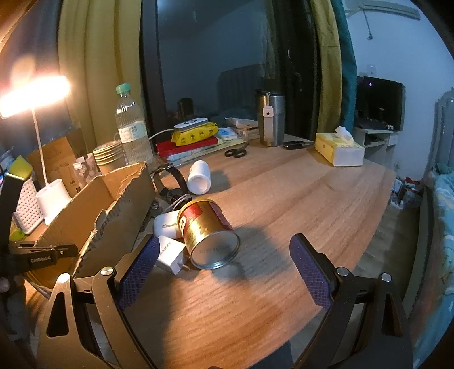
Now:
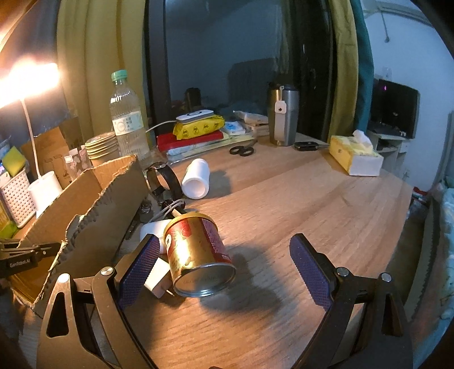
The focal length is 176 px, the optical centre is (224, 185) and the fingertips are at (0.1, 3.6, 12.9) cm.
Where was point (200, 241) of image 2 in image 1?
[209, 216]
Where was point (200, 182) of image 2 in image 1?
[203, 178]
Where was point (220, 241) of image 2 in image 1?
[226, 218]
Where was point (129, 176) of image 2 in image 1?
[141, 179]
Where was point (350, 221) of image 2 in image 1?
[336, 203]
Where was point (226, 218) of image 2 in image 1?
[227, 206]
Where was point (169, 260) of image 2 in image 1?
[184, 237]
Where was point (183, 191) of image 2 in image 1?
[188, 188]
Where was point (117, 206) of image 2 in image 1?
[133, 205]
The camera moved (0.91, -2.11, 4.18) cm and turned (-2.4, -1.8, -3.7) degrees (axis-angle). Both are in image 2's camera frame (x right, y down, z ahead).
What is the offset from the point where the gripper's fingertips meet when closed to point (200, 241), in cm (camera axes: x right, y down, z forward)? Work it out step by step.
Same point in image 1: (209, 216)
Lens distortion: too large to triangulate
Depth by eye ≈ 13.6 cm
Right of the camera ≈ -2.0 cm
Down from the camera ≈ 4.5 cm
Offset = (right, down, depth) − fingertips = (-2.0, 4.5, 13.6) − (0.1, 3.6, 12.9) = (-2.1, 0.9, 0.7) cm
Between the fingers? maybe
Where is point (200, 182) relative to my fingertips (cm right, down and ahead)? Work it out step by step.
Same point in image 1: (203, 178)
Lens distortion: too large to triangulate
Depth by eye ≈ 25.9 cm
Right of the camera = (x − centre x) × depth ÷ focal length = (200 − 224) × 25.9 ÷ 176 = -3.5 cm
Down from the camera = (y − centre y) × depth ÷ focal length = (182 − 185) × 25.9 ÷ 176 = -0.4 cm
Offset = (right, down, depth) − fingertips = (-3.5, -0.4, 25.9) − (0.1, 3.6, 12.9) = (-3.6, -4.0, 13.0) cm
Between the fingers? no
